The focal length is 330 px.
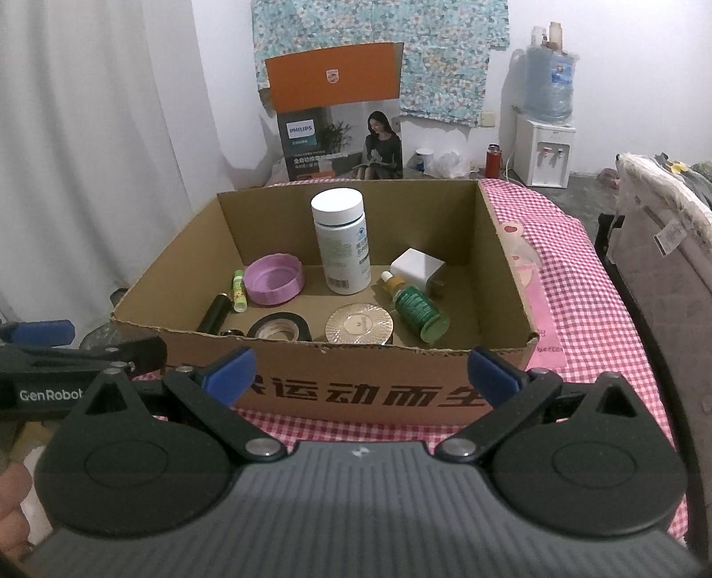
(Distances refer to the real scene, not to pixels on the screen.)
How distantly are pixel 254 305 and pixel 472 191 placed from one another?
10.63 inches

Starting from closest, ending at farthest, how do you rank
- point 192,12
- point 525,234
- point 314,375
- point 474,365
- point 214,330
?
point 474,365 < point 314,375 < point 214,330 < point 525,234 < point 192,12

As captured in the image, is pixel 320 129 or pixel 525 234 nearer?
pixel 525 234

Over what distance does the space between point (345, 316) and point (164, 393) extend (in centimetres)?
20.9

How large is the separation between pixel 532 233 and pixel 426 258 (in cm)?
17.2

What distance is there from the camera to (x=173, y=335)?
0.192m

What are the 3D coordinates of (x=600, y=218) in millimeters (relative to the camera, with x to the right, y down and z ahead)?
(585, -138, 643)

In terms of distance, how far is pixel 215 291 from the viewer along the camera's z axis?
36.4 centimetres

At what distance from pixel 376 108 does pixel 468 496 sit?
1.185 metres

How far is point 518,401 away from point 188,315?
0.328m

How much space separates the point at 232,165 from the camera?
55.55 inches

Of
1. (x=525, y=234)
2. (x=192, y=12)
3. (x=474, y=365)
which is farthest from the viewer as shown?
(x=192, y=12)

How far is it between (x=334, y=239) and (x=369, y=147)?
3.074 ft

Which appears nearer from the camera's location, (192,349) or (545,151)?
(192,349)

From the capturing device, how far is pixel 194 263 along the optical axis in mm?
327

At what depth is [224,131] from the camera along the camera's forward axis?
1306mm

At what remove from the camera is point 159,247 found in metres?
1.243

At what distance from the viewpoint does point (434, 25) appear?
1.310 meters

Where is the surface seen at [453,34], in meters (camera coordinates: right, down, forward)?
(0.481, -1.235, 1.326)

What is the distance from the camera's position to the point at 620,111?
1327 mm

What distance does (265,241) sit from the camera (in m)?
0.401

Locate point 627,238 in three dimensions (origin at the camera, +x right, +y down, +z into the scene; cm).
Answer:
(61.1, -8.3, 57.4)

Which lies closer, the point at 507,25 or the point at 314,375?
the point at 314,375
